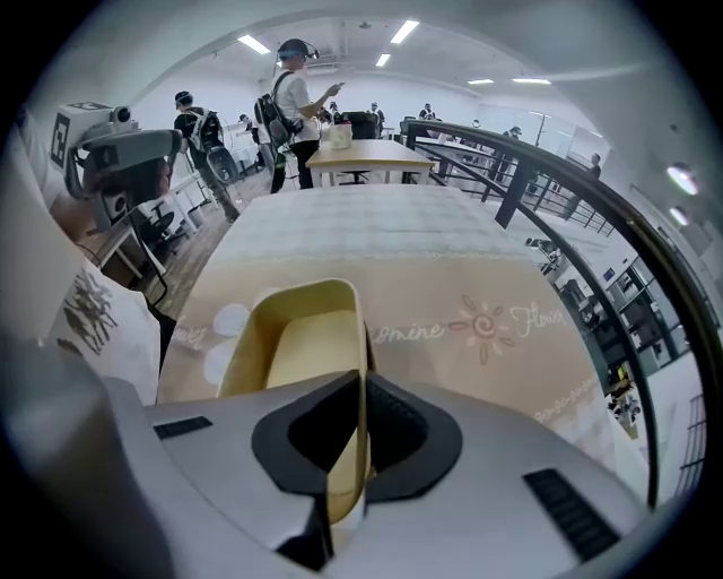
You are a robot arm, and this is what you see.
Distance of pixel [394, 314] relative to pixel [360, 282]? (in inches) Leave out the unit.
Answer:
3.2
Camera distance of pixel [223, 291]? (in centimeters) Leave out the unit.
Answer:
27.1
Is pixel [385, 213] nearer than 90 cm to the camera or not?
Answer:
Yep.
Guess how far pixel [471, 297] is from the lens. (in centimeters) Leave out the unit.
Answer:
26.5
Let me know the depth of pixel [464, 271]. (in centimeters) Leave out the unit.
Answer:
30.2
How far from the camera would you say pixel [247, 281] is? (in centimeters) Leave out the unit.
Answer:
28.6
